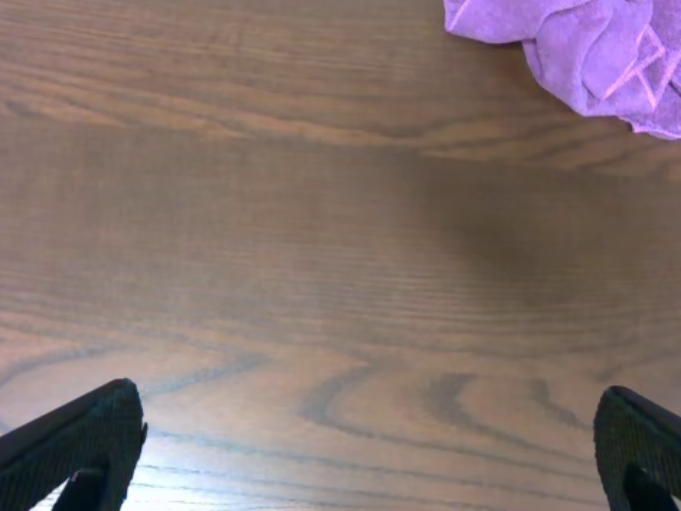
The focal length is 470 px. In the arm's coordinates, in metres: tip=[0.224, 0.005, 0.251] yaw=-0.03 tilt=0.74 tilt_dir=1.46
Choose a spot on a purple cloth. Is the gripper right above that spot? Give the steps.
Purple cloth: pixel (661, 58)
Going straight down, the gripper lands at: (338, 405)
Offset right in the image ≈ 0.271 m
Offset up in the image ≈ 0.286 m
Image right, in the arm's axes = (cos(yaw), sin(yaw)) = (cos(-0.03), sin(-0.03)) = (1.000, -0.030)
Image up, in the arm's axes = (-sin(yaw), cos(yaw)) = (0.030, 1.000)
Move = offset right × image right + offset up × image up = 0.271 × (1.000, -0.030) + 0.286 × (0.030, 1.000) = (0.280, 0.278) m
Goal = tip + move = (0.224, 0.005) + (0.280, 0.278) = (0.504, 0.283) m
Distance to move = √(0.280² + 0.278²) = 0.395 m
Lined up (within 0.02 m)? 0.395 ≥ 0.02, so no
